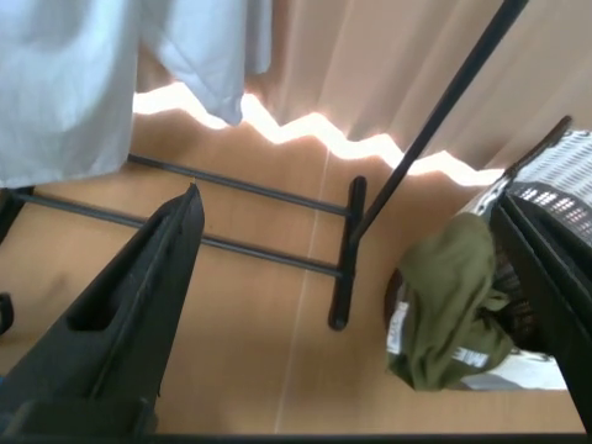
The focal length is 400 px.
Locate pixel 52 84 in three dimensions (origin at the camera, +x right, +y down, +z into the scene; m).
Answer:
(-0.294, -0.167, 0.499)

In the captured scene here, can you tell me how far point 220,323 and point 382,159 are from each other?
602 mm

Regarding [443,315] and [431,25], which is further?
[431,25]

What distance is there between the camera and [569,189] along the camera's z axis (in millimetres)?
732

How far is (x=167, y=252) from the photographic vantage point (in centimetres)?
11.5

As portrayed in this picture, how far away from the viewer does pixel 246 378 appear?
2.594ft

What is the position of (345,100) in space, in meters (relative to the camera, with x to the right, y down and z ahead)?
(0.131, -0.311, 1.019)

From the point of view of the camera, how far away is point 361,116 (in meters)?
1.060

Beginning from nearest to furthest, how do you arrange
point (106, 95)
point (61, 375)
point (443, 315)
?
point (61, 375) → point (443, 315) → point (106, 95)

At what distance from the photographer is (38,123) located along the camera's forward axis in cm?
52.8

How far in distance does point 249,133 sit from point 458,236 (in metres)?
0.712

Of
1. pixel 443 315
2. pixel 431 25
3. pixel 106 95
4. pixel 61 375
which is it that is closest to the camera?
pixel 61 375

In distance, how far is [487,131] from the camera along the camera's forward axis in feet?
3.373

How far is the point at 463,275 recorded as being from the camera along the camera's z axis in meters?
0.439

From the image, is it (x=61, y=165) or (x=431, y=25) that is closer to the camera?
(x=61, y=165)

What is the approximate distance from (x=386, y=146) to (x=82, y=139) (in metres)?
0.767

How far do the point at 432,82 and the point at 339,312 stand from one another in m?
0.575

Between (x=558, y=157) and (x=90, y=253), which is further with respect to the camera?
(x=90, y=253)

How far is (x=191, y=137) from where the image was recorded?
1.019m

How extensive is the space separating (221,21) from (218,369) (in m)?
0.619

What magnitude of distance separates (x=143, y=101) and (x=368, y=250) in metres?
0.683

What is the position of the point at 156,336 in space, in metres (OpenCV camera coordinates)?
(-0.037, 0.030, 0.108)

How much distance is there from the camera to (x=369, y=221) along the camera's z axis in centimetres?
88.3
